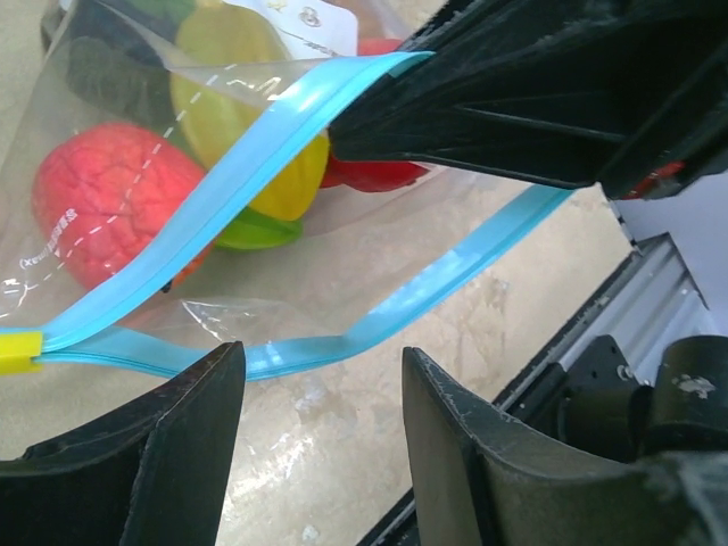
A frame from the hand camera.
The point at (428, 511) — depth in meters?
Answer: 0.101 m
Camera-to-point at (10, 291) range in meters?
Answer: 0.219 m
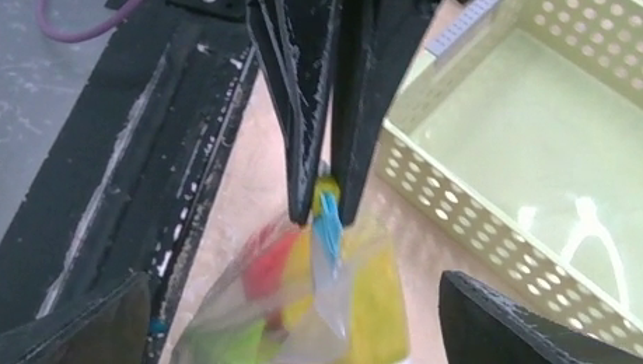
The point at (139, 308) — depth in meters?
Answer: 0.140 m
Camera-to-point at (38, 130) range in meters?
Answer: 0.437 m
